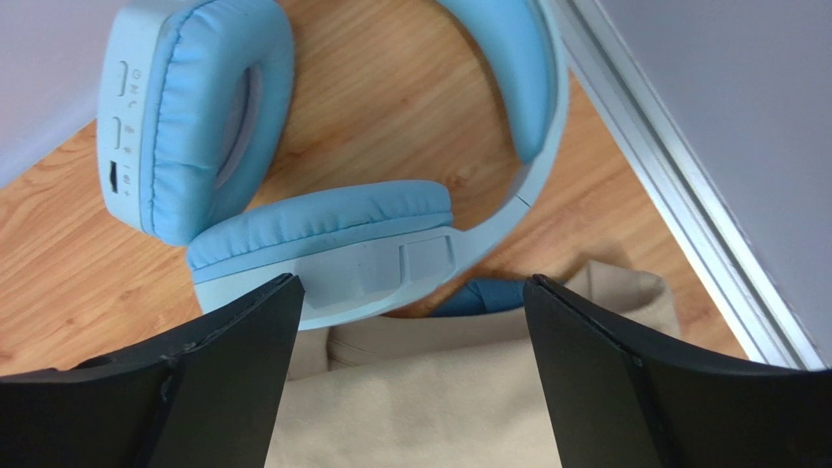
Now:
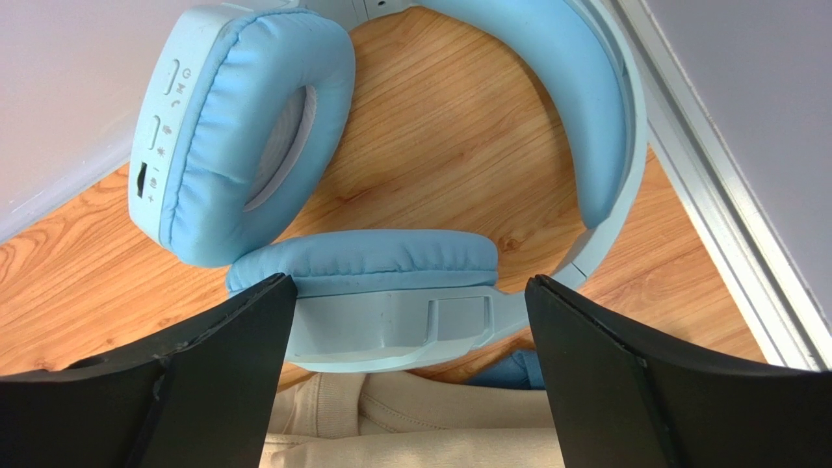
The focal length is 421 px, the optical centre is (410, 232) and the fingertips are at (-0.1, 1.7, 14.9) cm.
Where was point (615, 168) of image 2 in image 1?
[544, 106]
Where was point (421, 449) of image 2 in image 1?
[388, 374]
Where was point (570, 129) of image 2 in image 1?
[498, 71]
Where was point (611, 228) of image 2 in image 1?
[546, 160]
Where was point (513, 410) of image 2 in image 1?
[472, 333]
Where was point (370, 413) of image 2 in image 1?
[338, 354]
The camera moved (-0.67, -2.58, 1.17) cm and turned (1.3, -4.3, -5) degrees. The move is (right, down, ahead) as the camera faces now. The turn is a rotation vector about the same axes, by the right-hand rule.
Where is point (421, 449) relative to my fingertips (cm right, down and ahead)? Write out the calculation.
Match in image 1: (388, 374)
Lens distortion: small
Without the rotation = (388, 374) rotated by (-1.3, 4.3, 5) degrees = (407, 383)
Shift in y = 383 - 449 = -66 px
Pixels from centre = 383 - 232 = 151 px
Depth = (focal length * move down - pixels from centre * move ahead) / shift = (421 * (-2.58) - 151 * 1.17) / (-66) = (-1086.18 - 176.67) / (-66) = -1262.85 / (-66) = 19.1 cm
Right of the camera = (x - centre x) * depth / focal length = (421 - 410) * 19.1 / 421 = 0.5 cm
Down from the camera = (y - centre y) * depth / focal length = (449 - 232) * 19.1 / 421 = 9.8 cm
Offset = (right, down, depth) - fingertips = (0.5, 9.8, 19.1) - (-0.1, 1.7, 14.9) = (0.6, 8.1, 4.2) cm
If I closed now, would that point be between the fingertips? no
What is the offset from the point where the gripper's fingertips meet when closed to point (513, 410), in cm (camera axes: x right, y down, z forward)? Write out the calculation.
Match in image 1: (472, 333)
Lens distortion: small
Without the rotation = (472, 333) rotated by (-1.3, 4.3, 5) degrees = (495, 351)
Shift in y = 351 - 410 = -59 px
Pixels from centre = 351 - 232 = 119 px
Depth = (focal length * move down - pixels from centre * move ahead) / shift = (421 * (-2.58) - 119 * 1.17) / (-59) = (-1086.18 - 139.23) / (-59) = -1225.41 / (-59) = 20.8 cm
Right of the camera = (x - centre x) * depth / focal length = (513 - 410) * 20.8 / 421 = 5.1 cm
Down from the camera = (y - centre y) * depth / focal length = (410 - 232) * 20.8 / 421 = 8.8 cm
Offset = (right, down, depth) - fingertips = (5.1, 8.8, 20.8) - (-0.1, 1.7, 14.9) = (5.2, 7.1, 5.9) cm
If I closed now, would that point be between the fingertips? no
